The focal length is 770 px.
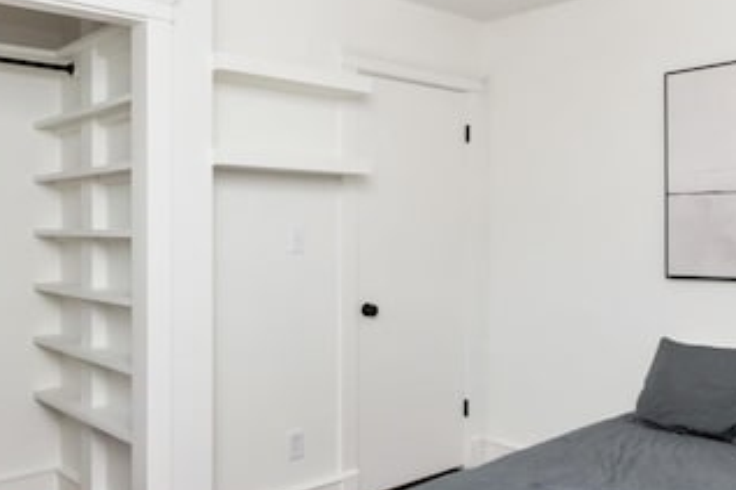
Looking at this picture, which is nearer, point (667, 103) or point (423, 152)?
point (667, 103)

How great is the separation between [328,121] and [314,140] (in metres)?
0.12

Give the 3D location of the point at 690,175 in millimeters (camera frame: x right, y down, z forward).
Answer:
(1409, -303, 3261)

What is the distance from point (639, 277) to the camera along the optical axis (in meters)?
3.47

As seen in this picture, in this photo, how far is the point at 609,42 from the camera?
358 cm

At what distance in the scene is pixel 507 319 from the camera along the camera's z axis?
13.4 feet

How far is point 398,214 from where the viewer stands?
152 inches

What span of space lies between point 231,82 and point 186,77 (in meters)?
0.35

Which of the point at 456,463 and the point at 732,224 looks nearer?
the point at 732,224

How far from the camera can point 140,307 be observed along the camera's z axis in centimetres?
288

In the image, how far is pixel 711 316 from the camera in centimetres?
322

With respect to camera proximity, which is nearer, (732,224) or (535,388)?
(732,224)

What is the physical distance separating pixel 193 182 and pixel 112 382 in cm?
105

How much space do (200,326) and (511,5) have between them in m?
2.21

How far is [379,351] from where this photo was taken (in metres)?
3.82

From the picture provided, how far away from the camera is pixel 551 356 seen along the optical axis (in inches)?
151

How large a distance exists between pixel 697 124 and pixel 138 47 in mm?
2303

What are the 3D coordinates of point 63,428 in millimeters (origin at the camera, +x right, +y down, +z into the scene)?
(-1462, 887, 3833)

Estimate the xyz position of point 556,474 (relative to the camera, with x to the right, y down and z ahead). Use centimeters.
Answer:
(60, 73, 243)

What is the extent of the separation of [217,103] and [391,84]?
97cm

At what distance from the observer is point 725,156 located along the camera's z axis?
10.3ft
